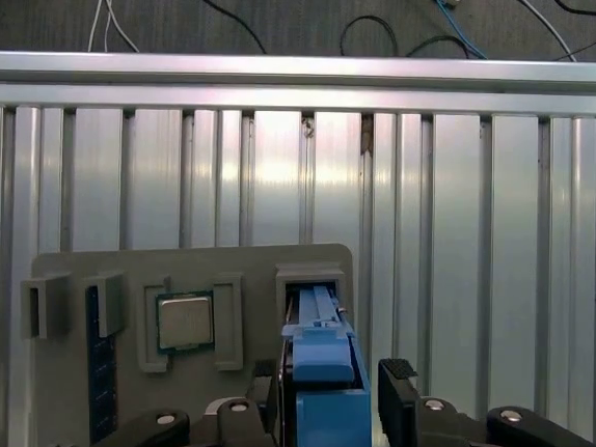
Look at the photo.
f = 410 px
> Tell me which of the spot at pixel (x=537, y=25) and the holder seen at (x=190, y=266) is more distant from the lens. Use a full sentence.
Comparing the holder seen at (x=190, y=266) and the spot at pixel (x=537, y=25), the more distant object is the spot at pixel (x=537, y=25).
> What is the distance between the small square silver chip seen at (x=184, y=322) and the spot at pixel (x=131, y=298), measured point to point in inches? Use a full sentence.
The actual distance between the small square silver chip seen at (x=184, y=322) and the spot at pixel (x=131, y=298) is close to 1.5 inches.
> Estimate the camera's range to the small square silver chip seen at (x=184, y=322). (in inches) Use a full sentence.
The small square silver chip seen at (x=184, y=322) has a depth from the camera of 10.1 inches.
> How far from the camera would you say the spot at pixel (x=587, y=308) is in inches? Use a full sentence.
Looking through the camera, the spot at pixel (x=587, y=308) is about 10.8 inches away.
